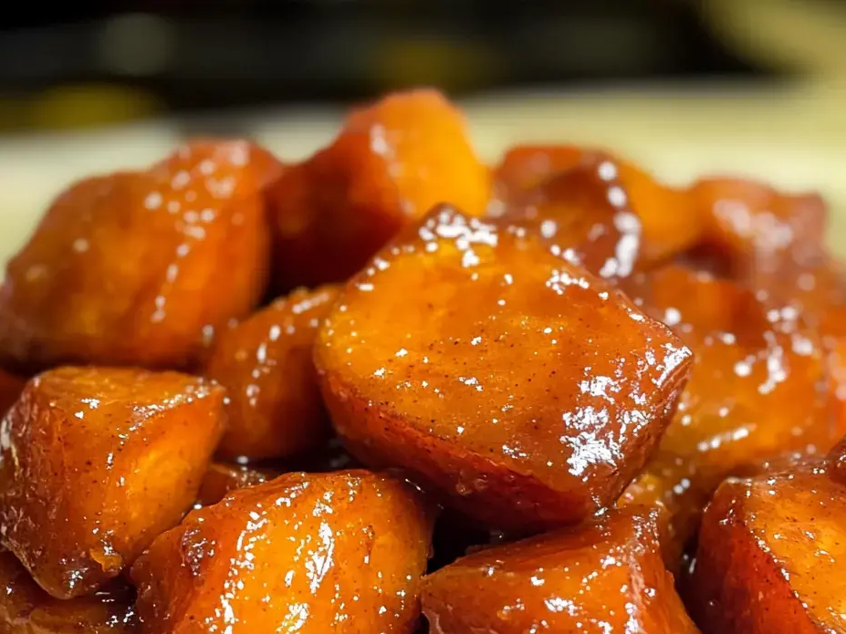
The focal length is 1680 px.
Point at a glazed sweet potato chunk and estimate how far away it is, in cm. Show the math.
Pixel: (496, 375)
Edges: (334, 310), (659, 436)
Size in pixels = √((659 − 334)² + (436 − 310)²) = 349 px
Physical size ≈ 4.2 cm
Distance from the camera = focal length × physical size / size in pixels = 1680 × 4.2 / 349 = 20.2 cm
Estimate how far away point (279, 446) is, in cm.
22.2
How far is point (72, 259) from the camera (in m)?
0.236
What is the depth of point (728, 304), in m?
0.236
